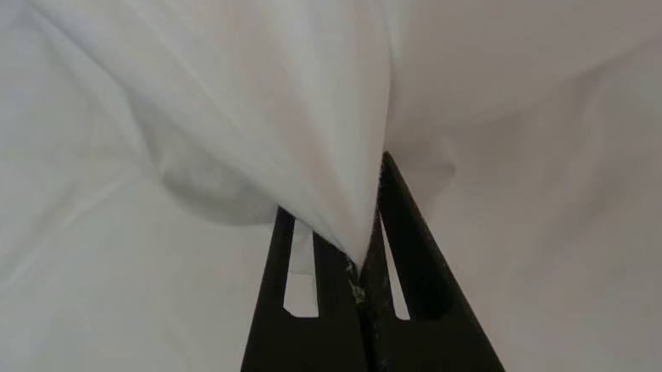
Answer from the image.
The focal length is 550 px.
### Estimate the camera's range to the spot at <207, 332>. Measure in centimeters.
~22.2cm

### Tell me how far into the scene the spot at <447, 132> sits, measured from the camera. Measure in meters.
~0.219m

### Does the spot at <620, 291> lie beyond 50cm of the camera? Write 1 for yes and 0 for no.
0

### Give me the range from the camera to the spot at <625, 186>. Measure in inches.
~8.2in

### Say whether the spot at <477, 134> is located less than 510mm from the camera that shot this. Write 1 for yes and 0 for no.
1

